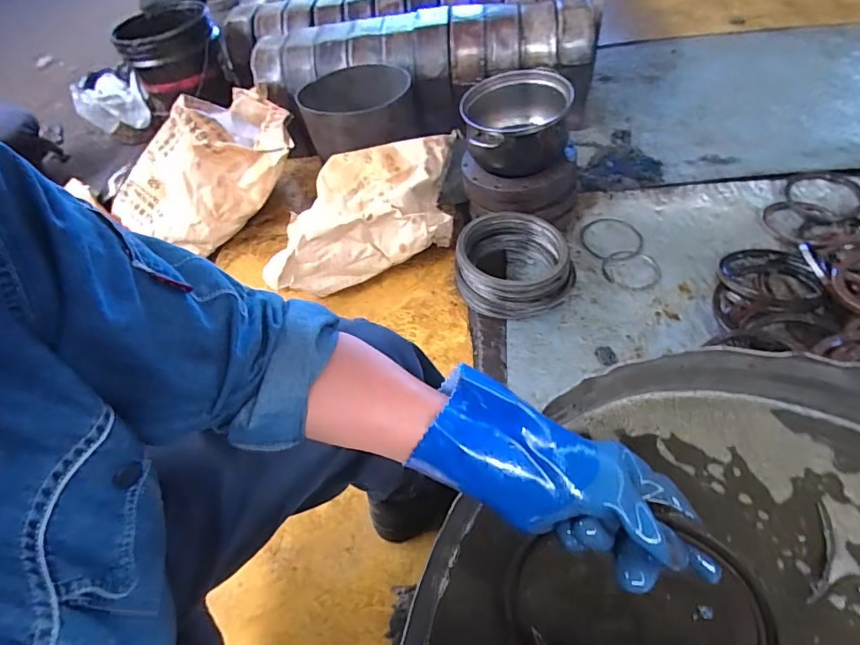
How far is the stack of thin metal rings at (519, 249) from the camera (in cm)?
94.6
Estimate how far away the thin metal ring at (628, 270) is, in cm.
99.5
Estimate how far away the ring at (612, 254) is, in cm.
105.2
